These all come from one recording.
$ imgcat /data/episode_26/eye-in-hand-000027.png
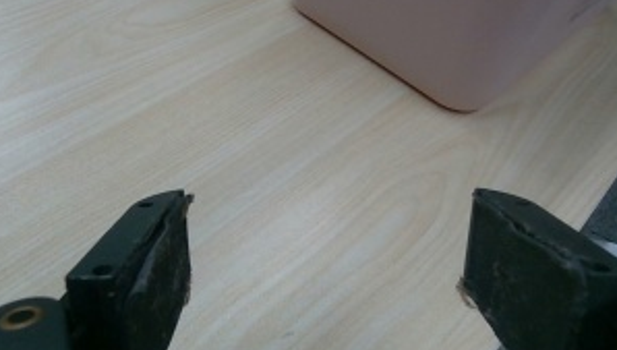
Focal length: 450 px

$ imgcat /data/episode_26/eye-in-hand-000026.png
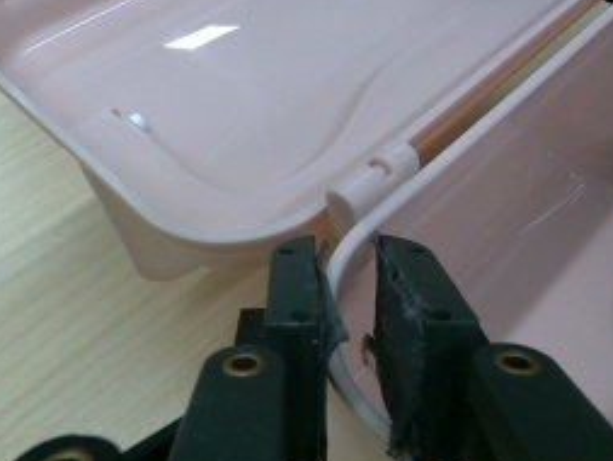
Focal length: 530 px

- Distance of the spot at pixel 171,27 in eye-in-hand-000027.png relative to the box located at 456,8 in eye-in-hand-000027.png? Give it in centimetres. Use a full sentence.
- The real-world distance between the box located at 456,8 in eye-in-hand-000027.png and the spot at pixel 171,27 in eye-in-hand-000027.png is approximately 16.3 centimeters.
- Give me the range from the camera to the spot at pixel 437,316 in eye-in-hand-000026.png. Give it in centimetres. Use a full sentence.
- The spot at pixel 437,316 in eye-in-hand-000026.png has a depth from the camera of 7.7 centimeters.
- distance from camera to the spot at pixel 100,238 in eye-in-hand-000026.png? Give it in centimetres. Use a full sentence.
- The picture puts the spot at pixel 100,238 in eye-in-hand-000026.png at a depth of 24.8 centimeters.
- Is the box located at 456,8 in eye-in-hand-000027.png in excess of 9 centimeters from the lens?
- Yes.
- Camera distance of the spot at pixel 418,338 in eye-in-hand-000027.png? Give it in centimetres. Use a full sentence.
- The range from the camera to the spot at pixel 418,338 in eye-in-hand-000027.png is 16.8 centimeters.
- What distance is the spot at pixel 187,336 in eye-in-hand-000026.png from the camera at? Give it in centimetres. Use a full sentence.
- Measured from the camera, the spot at pixel 187,336 in eye-in-hand-000026.png is 22.3 centimeters away.
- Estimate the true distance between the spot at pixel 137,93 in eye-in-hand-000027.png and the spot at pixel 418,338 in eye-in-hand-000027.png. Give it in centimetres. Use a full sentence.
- The 3D distance between the spot at pixel 137,93 in eye-in-hand-000027.png and the spot at pixel 418,338 in eye-in-hand-000027.png comes to 17.8 centimeters.
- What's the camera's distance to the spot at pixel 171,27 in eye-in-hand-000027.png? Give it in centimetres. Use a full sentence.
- The depth at the spot at pixel 171,27 in eye-in-hand-000027.png is 27.0 centimeters.
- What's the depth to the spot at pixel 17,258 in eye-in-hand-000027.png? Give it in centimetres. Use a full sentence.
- The distance between the camera and the spot at pixel 17,258 in eye-in-hand-000027.png comes out to 16.8 centimeters.
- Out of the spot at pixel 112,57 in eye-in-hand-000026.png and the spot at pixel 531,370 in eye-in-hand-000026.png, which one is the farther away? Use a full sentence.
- Comparing the spot at pixel 531,370 in eye-in-hand-000026.png and the spot at pixel 112,57 in eye-in-hand-000026.png, the more distant object is the spot at pixel 112,57 in eye-in-hand-000026.png.
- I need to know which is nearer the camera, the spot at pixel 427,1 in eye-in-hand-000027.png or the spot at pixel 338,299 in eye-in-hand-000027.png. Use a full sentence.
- In the depth comparison of the spot at pixel 427,1 in eye-in-hand-000027.png and the spot at pixel 338,299 in eye-in-hand-000027.png, the closer one is the spot at pixel 338,299 in eye-in-hand-000027.png.
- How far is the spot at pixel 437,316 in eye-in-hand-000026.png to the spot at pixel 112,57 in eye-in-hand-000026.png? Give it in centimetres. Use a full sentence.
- Measured point to point, the spot at pixel 437,316 in eye-in-hand-000026.png and the spot at pixel 112,57 in eye-in-hand-000026.png are 17.6 centimeters apart.
